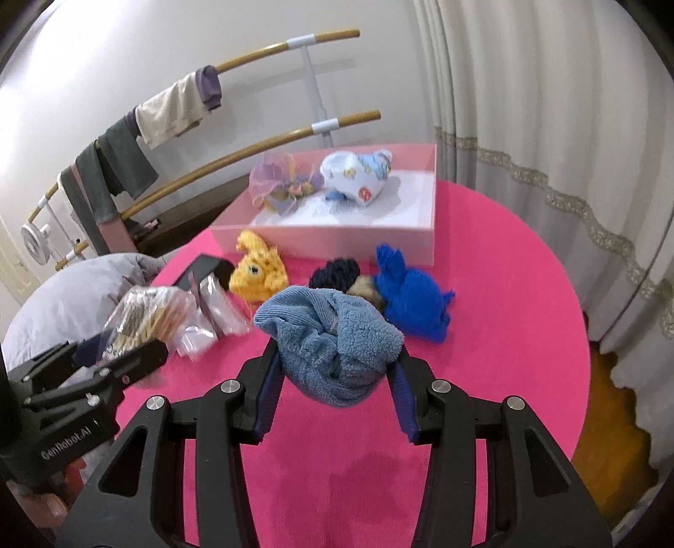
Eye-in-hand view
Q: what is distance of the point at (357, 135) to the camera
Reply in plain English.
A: It's about 1488 mm away.
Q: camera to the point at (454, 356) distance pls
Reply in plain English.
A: Depth: 177 mm.
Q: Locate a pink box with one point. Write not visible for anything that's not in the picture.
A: (337, 240)
